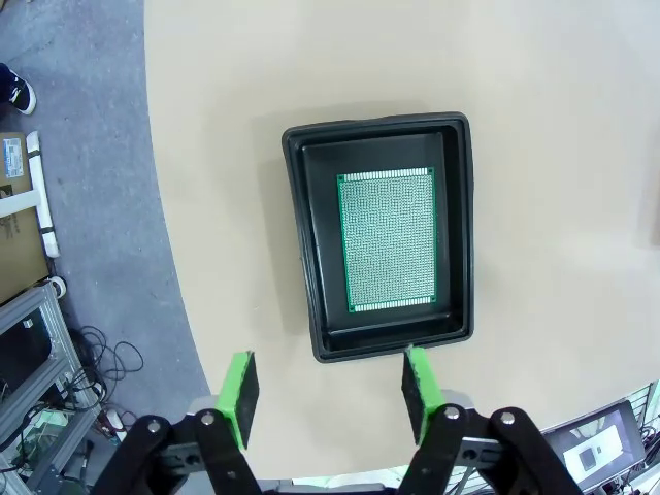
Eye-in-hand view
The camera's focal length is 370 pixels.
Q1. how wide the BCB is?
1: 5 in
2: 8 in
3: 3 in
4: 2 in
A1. 3

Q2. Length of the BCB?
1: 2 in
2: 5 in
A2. 2

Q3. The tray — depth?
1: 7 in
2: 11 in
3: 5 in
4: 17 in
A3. 2

